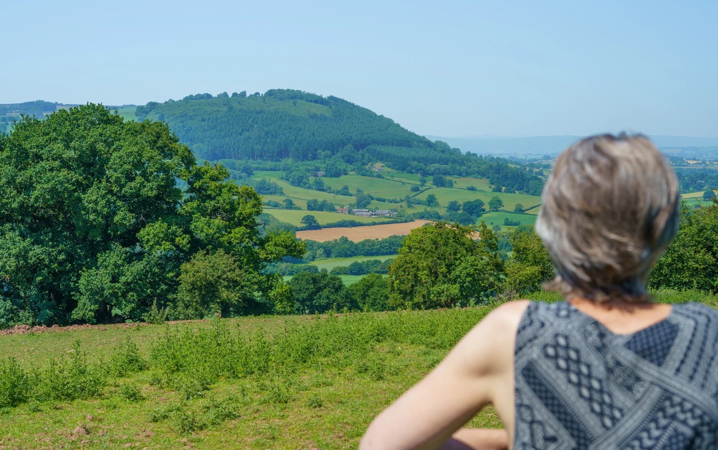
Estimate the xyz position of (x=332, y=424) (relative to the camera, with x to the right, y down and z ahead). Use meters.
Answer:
(-0.42, 3.16, 9.50)

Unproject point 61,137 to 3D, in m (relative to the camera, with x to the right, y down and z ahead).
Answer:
(-13.96, -4.11, 28.09)

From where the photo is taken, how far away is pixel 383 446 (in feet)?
4.25

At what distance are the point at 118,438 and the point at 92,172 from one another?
72.7 feet

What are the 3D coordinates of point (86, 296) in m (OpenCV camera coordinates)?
(-12.46, 3.26, 27.31)

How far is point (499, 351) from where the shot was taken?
1226mm

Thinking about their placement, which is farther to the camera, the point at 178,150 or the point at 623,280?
the point at 178,150

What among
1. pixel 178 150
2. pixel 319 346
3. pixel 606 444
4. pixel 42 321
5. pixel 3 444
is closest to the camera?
pixel 606 444

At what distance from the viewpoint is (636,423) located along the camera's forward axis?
3.89 ft

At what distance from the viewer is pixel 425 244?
3503 centimetres

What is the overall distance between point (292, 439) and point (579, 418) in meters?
8.33

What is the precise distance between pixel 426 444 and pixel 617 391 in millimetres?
408

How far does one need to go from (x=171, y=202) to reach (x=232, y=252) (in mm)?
4176

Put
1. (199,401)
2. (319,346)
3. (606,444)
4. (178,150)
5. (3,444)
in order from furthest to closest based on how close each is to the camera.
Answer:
(178,150) → (319,346) → (199,401) → (3,444) → (606,444)

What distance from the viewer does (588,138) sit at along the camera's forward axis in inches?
51.2

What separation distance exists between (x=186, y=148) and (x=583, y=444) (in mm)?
33881

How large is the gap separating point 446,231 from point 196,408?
84.8ft

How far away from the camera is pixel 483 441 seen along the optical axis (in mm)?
1486

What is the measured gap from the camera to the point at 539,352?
3.99 ft

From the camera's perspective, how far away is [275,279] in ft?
112

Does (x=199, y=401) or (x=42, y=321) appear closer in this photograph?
(x=199, y=401)

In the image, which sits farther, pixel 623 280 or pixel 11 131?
pixel 11 131

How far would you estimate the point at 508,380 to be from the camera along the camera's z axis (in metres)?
1.24
